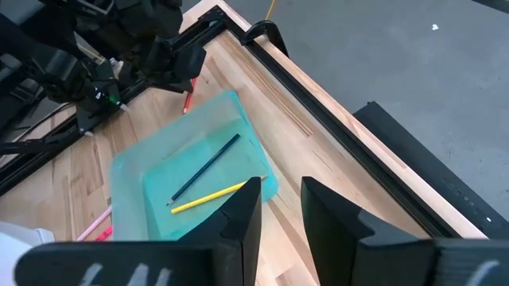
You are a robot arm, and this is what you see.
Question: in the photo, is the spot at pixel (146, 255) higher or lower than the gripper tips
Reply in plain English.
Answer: In the photo, the spot at pixel (146, 255) appears lower than the gripper tips.

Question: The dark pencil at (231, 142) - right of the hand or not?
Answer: no

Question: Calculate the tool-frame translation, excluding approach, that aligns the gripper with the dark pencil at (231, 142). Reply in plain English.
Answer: To line the gripper up with the dark pencil at (231, 142) in its own frame, it should move 6.3 cm to the left and 10.5 cm down.

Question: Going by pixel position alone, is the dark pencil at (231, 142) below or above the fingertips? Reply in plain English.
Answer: The dark pencil at (231, 142) appears above the fingertips in the image.

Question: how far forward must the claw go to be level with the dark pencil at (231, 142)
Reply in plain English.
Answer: In the pointing direction, the distance still to close between the jaws and the dark pencil at (231, 142) is 33.9 cm.

